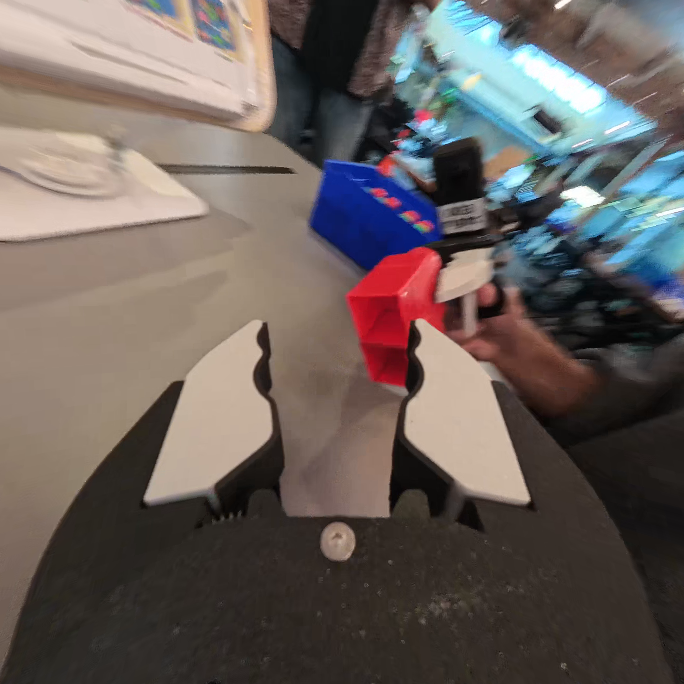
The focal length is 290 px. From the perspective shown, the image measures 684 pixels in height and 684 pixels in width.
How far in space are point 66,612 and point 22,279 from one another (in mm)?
262

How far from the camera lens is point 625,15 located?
3.495 metres

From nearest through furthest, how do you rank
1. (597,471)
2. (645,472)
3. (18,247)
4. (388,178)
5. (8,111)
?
1. (18,247)
2. (645,472)
3. (597,471)
4. (8,111)
5. (388,178)

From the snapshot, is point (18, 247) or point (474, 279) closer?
point (474, 279)

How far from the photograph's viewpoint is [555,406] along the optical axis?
1.164 ft

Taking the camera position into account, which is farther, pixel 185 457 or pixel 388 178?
pixel 388 178

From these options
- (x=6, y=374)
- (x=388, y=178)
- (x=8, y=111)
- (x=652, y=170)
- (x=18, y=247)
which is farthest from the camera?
(x=652, y=170)

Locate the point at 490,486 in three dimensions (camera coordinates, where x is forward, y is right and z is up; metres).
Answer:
(0.061, 0.032, -0.031)

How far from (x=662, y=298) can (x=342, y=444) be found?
8.995 feet

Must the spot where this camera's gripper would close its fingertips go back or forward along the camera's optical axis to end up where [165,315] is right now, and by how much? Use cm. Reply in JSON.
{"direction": "forward", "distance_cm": 9.8}

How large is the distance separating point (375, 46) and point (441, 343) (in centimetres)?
107.4

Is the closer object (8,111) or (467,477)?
(467,477)

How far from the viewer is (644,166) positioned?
175.12 inches

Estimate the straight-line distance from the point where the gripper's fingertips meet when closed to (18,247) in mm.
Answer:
268

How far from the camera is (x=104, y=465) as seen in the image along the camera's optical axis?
66mm

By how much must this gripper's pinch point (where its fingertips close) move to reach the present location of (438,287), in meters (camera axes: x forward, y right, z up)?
(0.036, 0.061, 0.024)

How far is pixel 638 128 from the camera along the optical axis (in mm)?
4412

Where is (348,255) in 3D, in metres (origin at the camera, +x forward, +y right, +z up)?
(0.473, 0.011, 0.143)

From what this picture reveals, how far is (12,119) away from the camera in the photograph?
0.315 metres

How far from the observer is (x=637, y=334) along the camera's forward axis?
222.1cm

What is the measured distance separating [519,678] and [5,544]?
0.198m

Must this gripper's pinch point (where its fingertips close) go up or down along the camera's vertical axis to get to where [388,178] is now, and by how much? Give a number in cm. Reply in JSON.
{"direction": "up", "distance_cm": 31.5}

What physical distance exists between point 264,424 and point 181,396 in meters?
0.028

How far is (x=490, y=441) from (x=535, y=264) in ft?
16.910

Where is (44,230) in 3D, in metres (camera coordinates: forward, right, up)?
(0.237, -0.246, 0.092)

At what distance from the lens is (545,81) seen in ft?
15.235

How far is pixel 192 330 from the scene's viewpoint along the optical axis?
24.3 centimetres
